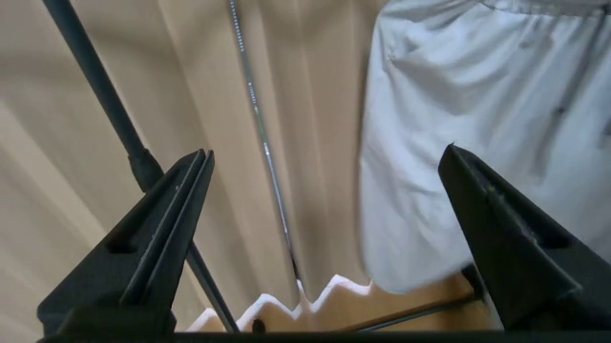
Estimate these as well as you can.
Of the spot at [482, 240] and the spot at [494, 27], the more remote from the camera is the spot at [494, 27].
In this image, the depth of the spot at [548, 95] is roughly 328 mm.
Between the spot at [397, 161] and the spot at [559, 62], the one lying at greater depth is the spot at [397, 161].
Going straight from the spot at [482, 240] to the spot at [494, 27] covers 295 mm.
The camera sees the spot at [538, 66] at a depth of 320 mm.
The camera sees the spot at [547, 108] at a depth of 334 mm.
